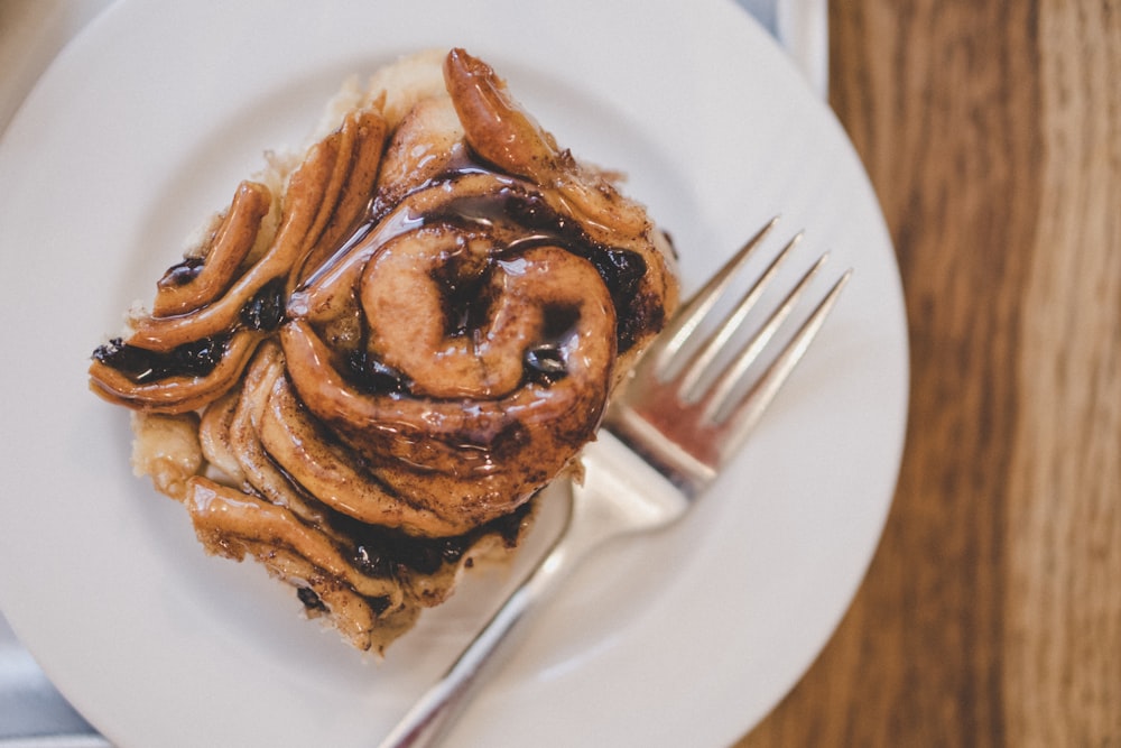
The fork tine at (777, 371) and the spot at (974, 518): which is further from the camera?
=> It's the spot at (974, 518).
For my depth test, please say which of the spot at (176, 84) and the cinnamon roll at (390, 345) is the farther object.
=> I think the spot at (176, 84).
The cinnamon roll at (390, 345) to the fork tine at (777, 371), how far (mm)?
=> About 88 millimeters.
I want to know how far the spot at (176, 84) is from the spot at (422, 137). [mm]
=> Around 68 millimeters, point to point.
